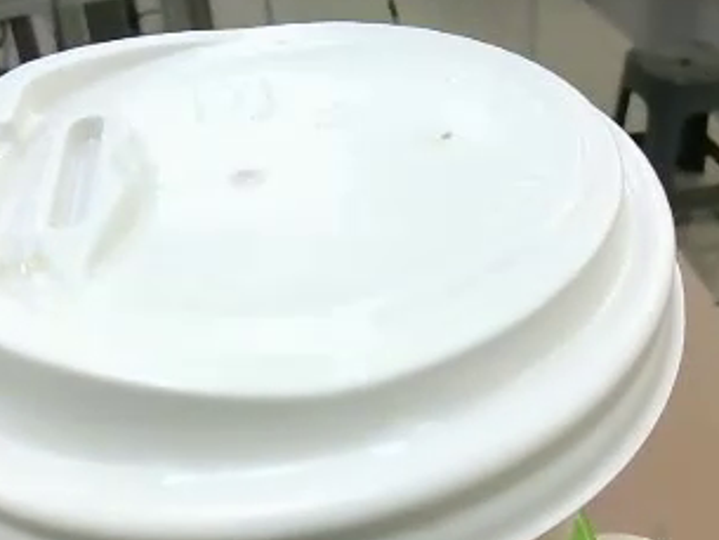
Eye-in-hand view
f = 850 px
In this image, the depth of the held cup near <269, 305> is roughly 69mm.
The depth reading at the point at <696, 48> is 2103mm.
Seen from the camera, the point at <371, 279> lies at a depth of 71mm.
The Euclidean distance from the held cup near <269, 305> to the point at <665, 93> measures 2087mm.
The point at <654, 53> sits 2085mm from the camera.
